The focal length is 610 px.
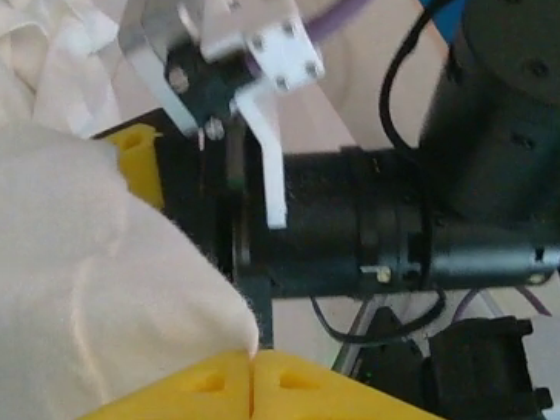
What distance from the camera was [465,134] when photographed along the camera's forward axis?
0.176 m

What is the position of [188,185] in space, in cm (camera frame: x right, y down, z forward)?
(-3.1, -0.8, 20.0)

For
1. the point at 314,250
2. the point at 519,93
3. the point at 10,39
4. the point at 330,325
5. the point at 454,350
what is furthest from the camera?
the point at 330,325

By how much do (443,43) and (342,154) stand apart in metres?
0.483

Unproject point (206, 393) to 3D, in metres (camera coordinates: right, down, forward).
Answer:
(-0.010, 0.023, 0.080)

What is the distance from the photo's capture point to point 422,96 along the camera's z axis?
2.268 feet

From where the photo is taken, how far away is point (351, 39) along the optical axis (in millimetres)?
686

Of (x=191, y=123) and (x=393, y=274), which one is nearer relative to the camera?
(x=191, y=123)

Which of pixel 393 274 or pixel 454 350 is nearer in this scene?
pixel 393 274

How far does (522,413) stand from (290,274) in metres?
0.275

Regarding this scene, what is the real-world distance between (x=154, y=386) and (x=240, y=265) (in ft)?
0.371

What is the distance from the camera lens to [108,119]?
1.260 ft

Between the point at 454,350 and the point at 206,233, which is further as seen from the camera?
the point at 454,350

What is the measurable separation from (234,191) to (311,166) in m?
0.034

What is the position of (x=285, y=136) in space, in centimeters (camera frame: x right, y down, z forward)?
(0.5, -7.1, 57.9)

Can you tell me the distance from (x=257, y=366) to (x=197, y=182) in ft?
0.393

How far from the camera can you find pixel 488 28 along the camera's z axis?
0.528ft

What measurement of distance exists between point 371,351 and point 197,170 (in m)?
0.382

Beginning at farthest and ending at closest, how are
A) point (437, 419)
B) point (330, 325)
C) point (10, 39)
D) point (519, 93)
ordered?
point (330, 325) → point (10, 39) → point (519, 93) → point (437, 419)

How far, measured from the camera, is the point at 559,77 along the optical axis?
0.154 meters

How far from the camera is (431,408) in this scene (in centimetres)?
44.8

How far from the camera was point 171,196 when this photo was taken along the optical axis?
19.9 centimetres

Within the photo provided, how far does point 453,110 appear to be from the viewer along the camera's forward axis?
0.576 feet
